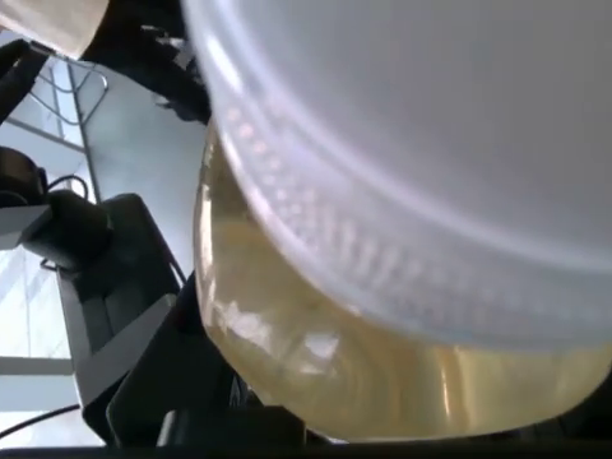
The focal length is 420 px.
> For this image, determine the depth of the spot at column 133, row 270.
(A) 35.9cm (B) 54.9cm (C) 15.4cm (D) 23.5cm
(B)
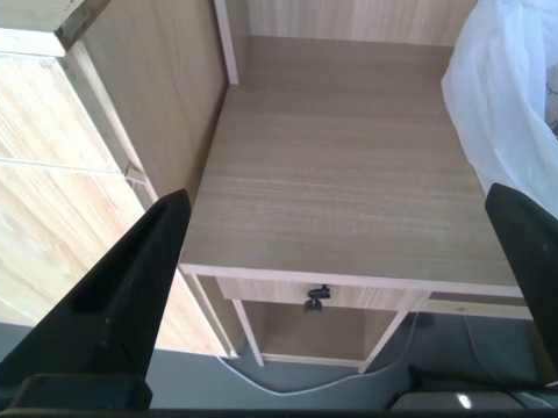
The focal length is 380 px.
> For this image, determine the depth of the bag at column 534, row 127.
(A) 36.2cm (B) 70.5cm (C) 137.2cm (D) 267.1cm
(A)
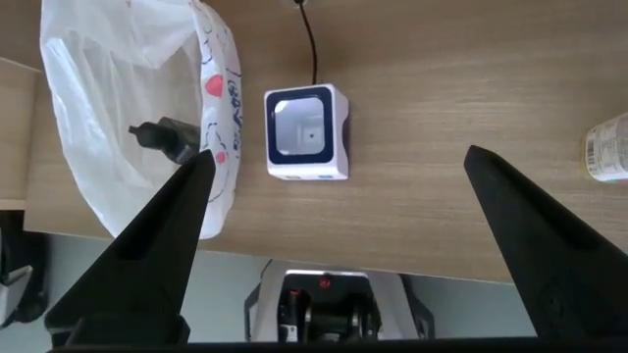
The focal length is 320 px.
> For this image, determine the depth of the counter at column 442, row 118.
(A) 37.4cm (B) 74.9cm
(A)
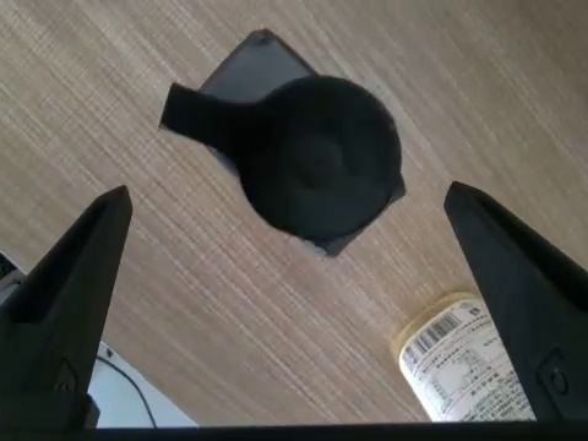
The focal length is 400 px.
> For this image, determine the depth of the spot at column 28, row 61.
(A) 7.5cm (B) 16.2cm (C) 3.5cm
(B)
